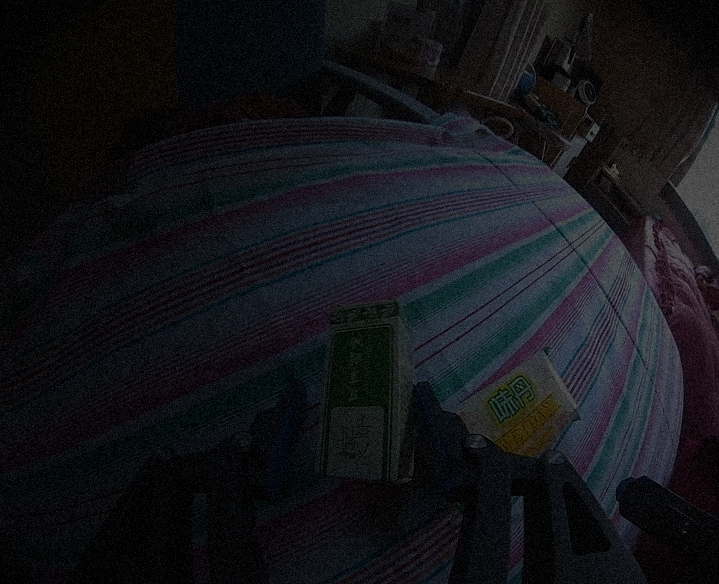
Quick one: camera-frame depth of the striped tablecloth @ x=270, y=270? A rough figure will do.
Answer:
15 cm
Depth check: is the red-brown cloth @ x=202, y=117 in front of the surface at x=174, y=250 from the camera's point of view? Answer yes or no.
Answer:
no
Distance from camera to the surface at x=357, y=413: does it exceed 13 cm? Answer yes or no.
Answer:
no
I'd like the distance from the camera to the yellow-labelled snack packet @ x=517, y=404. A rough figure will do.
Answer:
12 cm
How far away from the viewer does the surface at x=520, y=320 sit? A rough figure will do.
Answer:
17 cm
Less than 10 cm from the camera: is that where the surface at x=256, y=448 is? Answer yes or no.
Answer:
yes
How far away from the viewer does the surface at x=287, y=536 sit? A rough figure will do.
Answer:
9 cm
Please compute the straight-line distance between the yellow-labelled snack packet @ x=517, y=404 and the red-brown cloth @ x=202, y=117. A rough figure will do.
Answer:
46 cm
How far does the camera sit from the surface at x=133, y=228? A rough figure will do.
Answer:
13 cm
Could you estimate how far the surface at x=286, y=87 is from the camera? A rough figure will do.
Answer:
50 cm
